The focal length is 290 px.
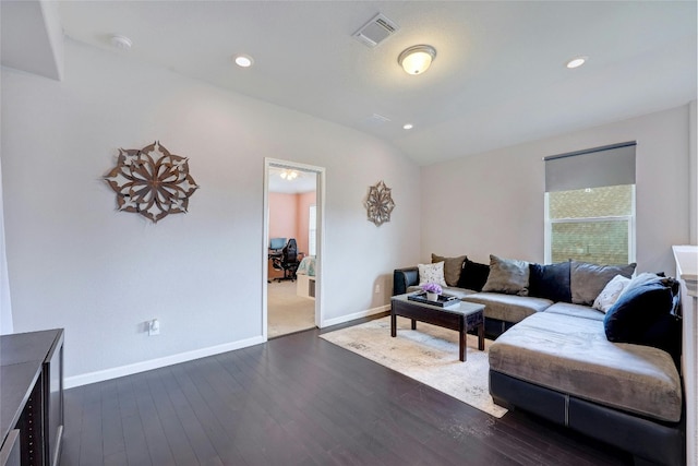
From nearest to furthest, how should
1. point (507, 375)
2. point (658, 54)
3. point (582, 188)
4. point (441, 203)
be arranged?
point (507, 375) → point (658, 54) → point (582, 188) → point (441, 203)

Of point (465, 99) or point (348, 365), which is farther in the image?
point (465, 99)

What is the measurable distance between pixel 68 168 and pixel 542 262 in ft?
17.5

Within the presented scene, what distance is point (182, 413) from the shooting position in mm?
2107

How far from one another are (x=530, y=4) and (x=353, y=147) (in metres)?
2.71

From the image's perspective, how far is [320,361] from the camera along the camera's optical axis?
2.96m

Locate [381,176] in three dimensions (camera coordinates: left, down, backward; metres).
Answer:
(-0.53, -0.94, -4.85)

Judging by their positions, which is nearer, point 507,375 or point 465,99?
point 507,375

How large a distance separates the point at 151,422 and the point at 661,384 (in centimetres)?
310

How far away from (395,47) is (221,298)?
2975 mm

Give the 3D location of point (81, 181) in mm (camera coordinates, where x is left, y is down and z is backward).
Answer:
(2252, -431, -2463)

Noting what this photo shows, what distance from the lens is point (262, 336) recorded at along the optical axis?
346 cm

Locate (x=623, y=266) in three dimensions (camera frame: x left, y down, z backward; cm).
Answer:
(-301, 37, -321)

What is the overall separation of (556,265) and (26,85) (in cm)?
554

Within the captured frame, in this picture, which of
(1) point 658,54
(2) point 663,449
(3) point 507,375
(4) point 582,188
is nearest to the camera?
(2) point 663,449

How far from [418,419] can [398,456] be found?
39 cm

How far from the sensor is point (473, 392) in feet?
7.68

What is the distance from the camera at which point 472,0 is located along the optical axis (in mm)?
1973

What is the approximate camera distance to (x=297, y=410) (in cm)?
213

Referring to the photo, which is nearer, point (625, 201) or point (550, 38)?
point (550, 38)

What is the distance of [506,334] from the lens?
7.75ft

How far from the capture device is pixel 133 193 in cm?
267

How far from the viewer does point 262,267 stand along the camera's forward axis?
3488 mm
